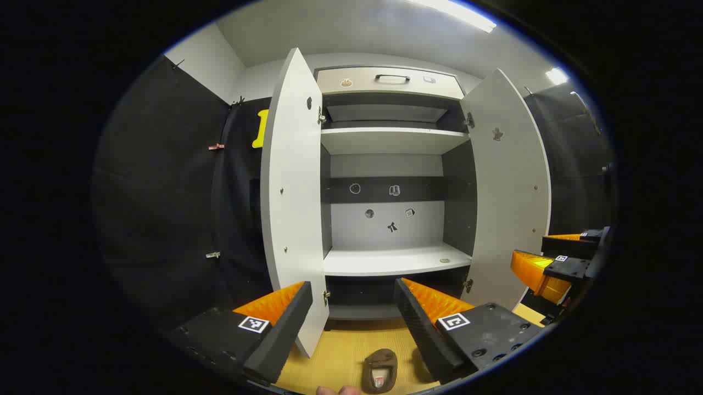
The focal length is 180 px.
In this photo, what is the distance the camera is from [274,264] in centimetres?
20.9

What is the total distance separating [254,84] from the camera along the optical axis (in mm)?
1001

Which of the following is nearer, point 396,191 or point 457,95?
point 457,95

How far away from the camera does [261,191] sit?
0.688 ft

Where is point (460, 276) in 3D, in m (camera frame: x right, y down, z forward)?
(0.388, 0.306, 0.475)

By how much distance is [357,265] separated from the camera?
1.638ft

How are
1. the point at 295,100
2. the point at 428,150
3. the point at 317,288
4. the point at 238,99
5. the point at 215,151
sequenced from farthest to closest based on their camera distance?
the point at 238,99 > the point at 215,151 > the point at 428,150 > the point at 317,288 > the point at 295,100

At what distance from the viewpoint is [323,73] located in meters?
0.493

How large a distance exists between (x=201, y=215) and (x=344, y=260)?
0.817m

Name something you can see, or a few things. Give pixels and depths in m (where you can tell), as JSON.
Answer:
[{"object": "drawer", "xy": [392, 79], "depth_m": 0.471}, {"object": "floor", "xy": [340, 345]}]

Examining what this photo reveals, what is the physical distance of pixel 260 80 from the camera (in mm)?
1012

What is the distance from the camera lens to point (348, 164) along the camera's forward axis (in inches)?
28.97

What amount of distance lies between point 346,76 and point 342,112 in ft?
0.600

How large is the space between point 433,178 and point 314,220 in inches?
22.38

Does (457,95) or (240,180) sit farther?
(240,180)

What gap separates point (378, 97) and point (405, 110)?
0.151 metres

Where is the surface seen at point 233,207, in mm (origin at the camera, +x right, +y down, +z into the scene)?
(-720, 54, 904)

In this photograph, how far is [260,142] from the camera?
3.156 ft
